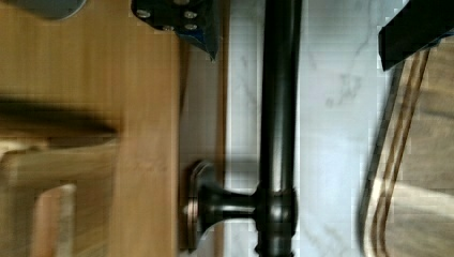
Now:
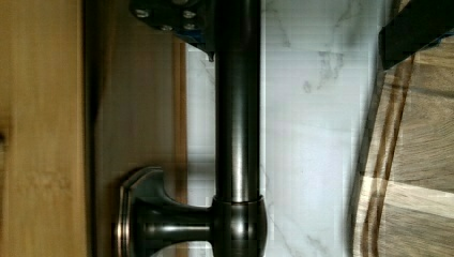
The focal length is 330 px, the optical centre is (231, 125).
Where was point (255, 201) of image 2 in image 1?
[290, 191]
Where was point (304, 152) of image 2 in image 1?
[325, 157]
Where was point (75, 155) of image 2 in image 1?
[170, 148]
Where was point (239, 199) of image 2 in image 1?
[278, 188]
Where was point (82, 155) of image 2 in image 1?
[175, 148]
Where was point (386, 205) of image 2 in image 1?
[392, 203]
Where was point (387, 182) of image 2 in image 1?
[394, 184]
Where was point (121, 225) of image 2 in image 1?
[190, 203]
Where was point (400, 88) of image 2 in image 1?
[409, 108]
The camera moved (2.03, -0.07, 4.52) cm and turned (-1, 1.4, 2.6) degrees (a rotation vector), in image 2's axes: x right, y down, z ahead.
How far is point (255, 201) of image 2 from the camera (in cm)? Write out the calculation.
In image 1: (290, 191)
Lens distortion: small
With the camera's turn undone = (290, 191) rotated by (1, -1.4, -2.6) degrees = (284, 182)
Disparity in x = 284 - 255 = 29 px
Pixels from centre = 284 - 231 = 53 px
Depth = (focal length * move right - pixels from centre * move ahead) / disparity = (330 * 2.03 - 53 * 4.52) / 29 = (669.9 - 239.56) / 29 = 430.34 / 29 = 14.8 cm
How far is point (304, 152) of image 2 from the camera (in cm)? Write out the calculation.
In image 1: (325, 157)
Lens distortion: small
With the camera's turn undone = (325, 157) rotated by (1, -1.4, -2.6) degrees = (317, 147)
Disparity in x = 317 - 304 = 13 px
Pixels from centre = 317 - 231 = 86 px
Depth = (focal length * move right - pixels from centre * move ahead) / disparity = (330 * 2.03 - 86 * 4.52) / 13 = (669.9 - 388.72) / 13 = 281.18 / 13 = 21.6 cm
